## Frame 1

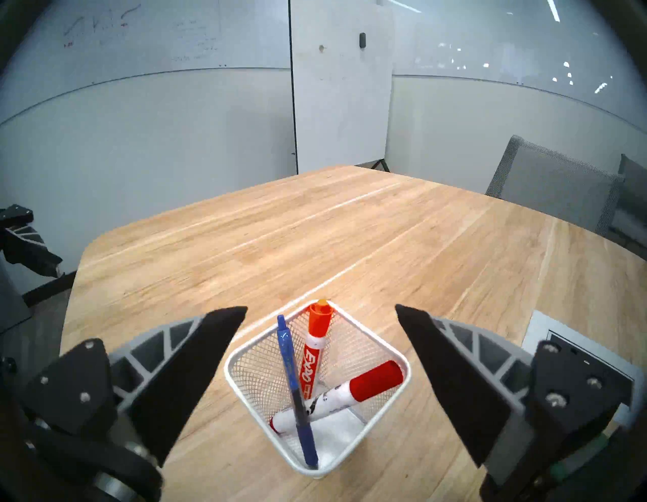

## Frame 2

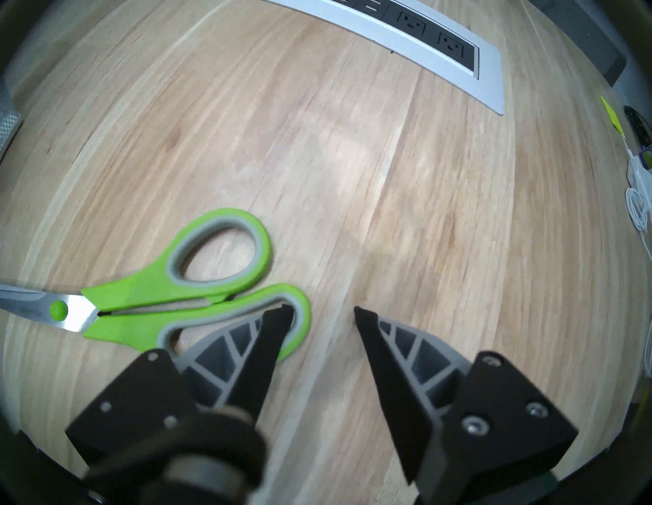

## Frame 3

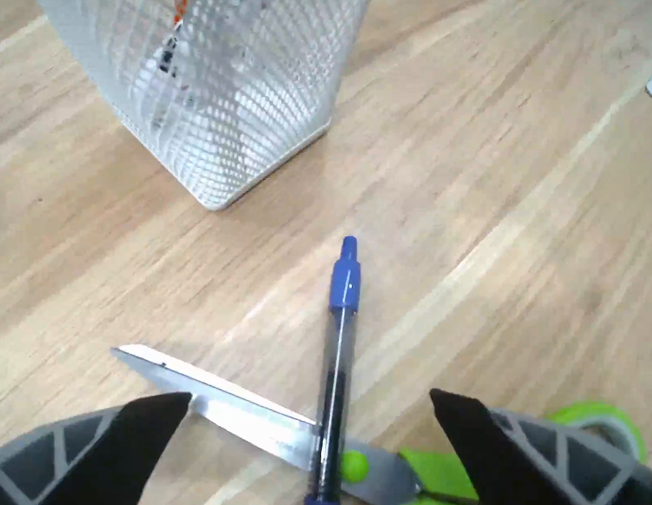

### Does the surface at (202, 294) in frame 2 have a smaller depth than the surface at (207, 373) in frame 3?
Yep

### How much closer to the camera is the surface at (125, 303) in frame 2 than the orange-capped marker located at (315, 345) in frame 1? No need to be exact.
10 centimeters

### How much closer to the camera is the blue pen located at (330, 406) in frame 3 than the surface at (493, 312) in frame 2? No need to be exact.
2 centimeters

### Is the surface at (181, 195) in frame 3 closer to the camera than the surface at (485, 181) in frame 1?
Yep

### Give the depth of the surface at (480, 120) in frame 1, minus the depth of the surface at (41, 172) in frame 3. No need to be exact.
184 centimeters

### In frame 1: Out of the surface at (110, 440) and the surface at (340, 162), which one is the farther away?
The surface at (340, 162)

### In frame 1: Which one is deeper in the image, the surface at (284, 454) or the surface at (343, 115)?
The surface at (343, 115)

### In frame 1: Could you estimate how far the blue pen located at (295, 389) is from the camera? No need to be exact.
About 17 centimeters

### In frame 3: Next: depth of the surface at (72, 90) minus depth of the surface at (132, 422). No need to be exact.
About 10 centimeters

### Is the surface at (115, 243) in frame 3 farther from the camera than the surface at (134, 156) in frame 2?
Yep

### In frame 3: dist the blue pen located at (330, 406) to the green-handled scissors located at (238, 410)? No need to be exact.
About 3 centimeters

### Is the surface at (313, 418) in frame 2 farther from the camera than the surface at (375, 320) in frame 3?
Nope

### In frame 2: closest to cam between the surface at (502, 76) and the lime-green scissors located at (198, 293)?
The lime-green scissors located at (198, 293)

